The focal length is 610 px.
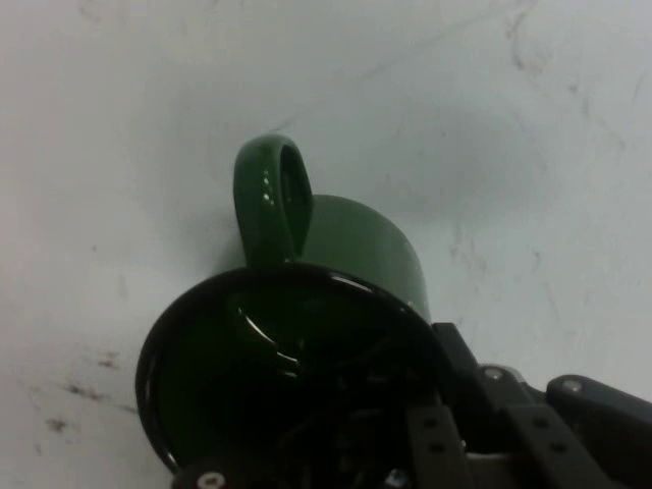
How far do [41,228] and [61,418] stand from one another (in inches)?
3.83

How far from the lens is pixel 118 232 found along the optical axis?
0.983 feet

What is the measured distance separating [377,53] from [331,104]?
0.029 m

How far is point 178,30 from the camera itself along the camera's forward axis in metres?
0.283

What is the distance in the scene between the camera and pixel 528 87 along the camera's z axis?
0.858 ft

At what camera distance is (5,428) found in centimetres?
32.3

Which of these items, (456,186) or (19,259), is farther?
(19,259)

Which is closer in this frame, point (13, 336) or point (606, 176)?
point (606, 176)

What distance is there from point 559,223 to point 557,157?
2.8 centimetres

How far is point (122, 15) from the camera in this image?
28.7 cm

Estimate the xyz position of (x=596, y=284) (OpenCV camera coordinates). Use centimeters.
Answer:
(11.6, 1.8, 26.7)

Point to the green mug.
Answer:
[337, 265]

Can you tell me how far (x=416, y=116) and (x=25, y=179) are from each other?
0.191m

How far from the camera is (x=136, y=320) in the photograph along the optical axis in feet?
0.995

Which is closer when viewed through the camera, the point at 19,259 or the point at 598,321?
the point at 598,321

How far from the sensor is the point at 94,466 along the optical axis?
0.317m

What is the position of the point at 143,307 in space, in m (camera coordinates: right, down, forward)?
(-0.090, 0.031, 0.302)

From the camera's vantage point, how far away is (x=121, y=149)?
0.294 m
